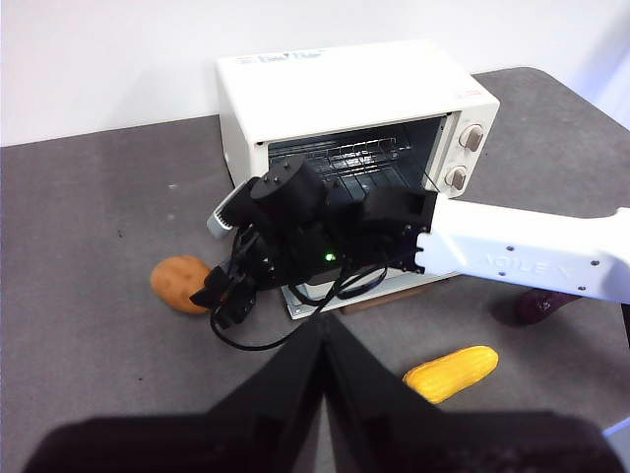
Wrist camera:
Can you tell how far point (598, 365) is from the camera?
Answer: Approximately 580 millimeters
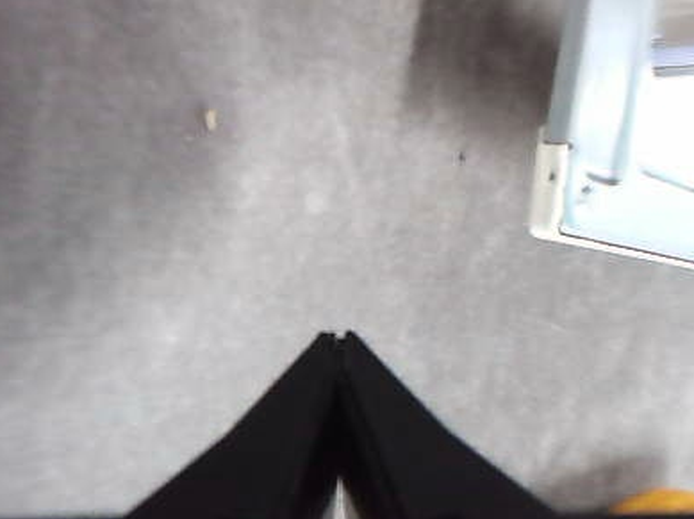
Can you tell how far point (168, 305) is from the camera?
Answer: Approximately 163 millimeters
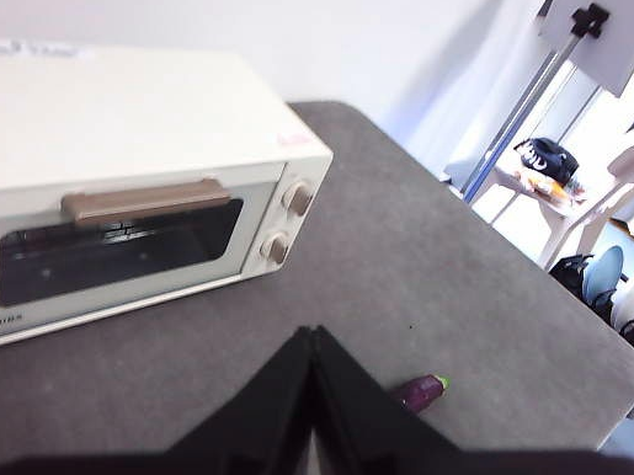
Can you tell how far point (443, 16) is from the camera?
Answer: Approximately 1251 millimeters
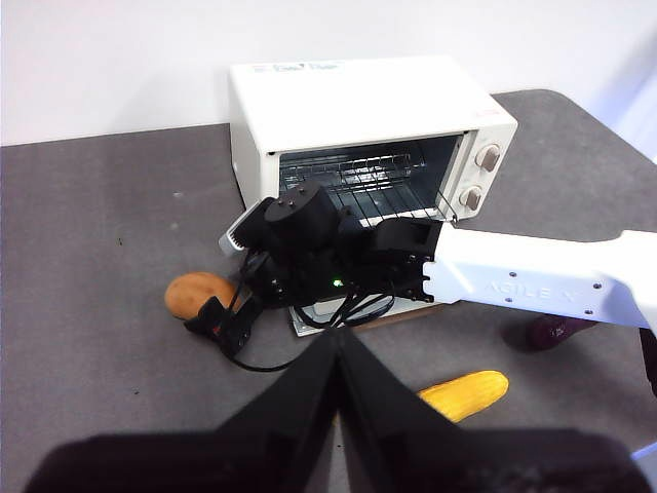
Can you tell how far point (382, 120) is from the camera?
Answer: Approximately 592 millimeters
